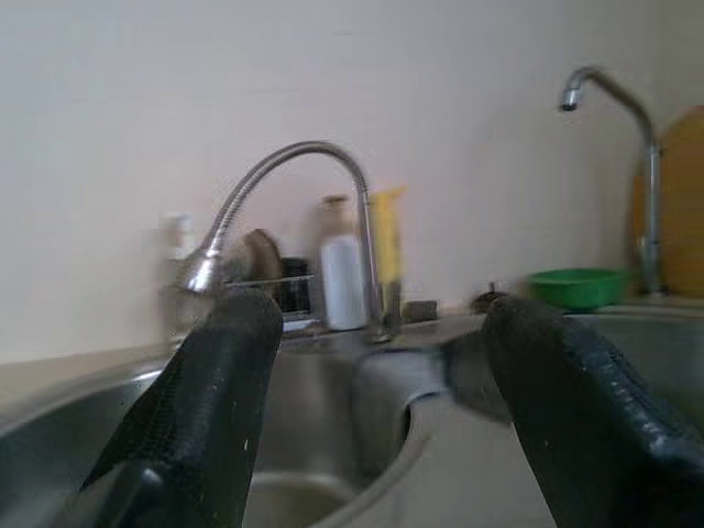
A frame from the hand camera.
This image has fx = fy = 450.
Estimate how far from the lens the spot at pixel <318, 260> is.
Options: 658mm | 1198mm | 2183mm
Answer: 658mm
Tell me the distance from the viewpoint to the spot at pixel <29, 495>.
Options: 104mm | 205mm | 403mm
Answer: 403mm
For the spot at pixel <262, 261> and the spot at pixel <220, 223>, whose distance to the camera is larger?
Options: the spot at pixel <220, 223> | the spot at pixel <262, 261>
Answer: the spot at pixel <262, 261>
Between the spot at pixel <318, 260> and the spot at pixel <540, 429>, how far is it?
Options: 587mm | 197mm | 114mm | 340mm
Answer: 587mm
